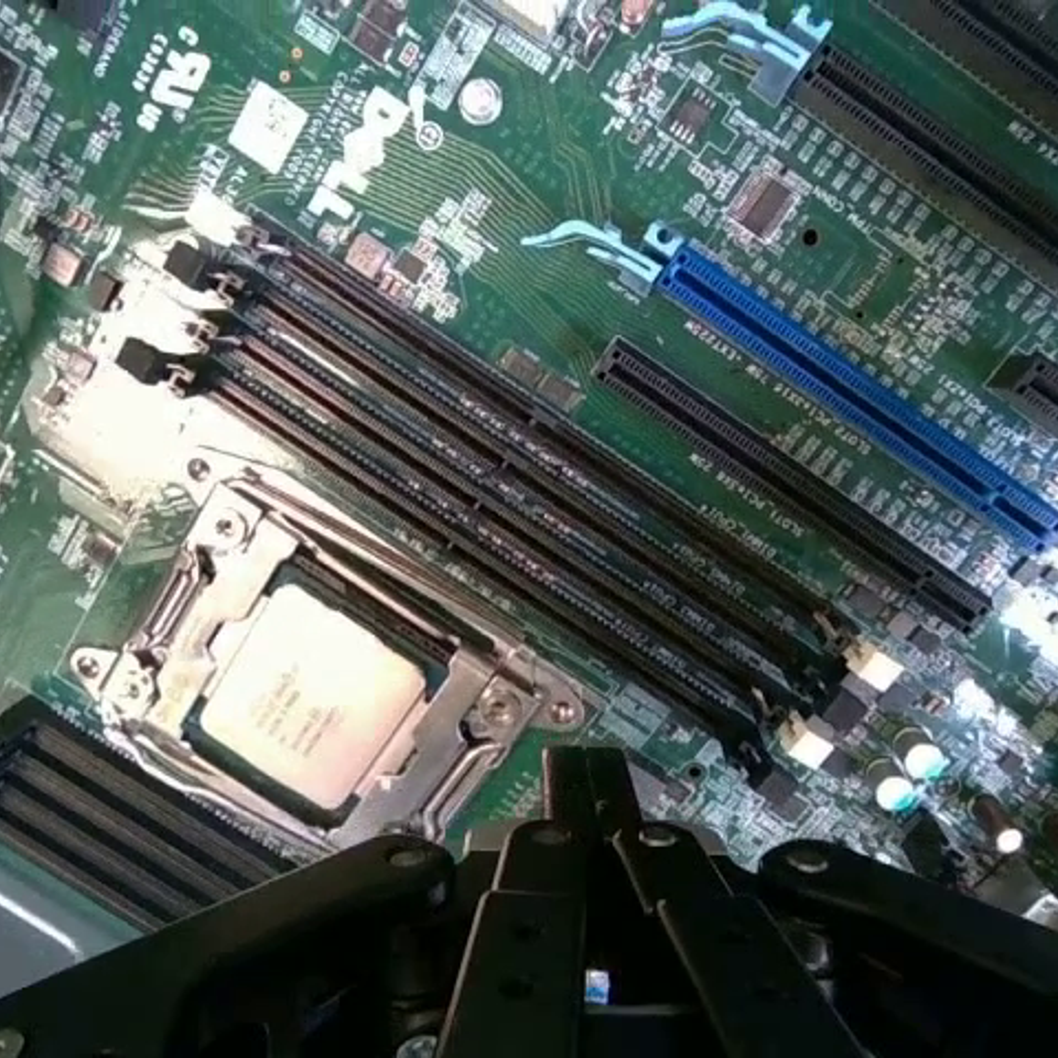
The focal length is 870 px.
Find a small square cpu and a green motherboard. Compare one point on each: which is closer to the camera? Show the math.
Small square cpu: pixel (305, 699), depth ≈ 18.7 cm
Green motherboard: pixel (474, 221), depth ≈ 16.6 cm
Compare the depths: 16.6 < 18.7
Closer: green motherboard
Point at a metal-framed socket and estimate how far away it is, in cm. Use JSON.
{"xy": [164, 640], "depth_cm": 18.9}
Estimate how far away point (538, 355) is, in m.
0.171
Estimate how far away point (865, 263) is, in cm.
16.1
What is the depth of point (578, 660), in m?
0.186
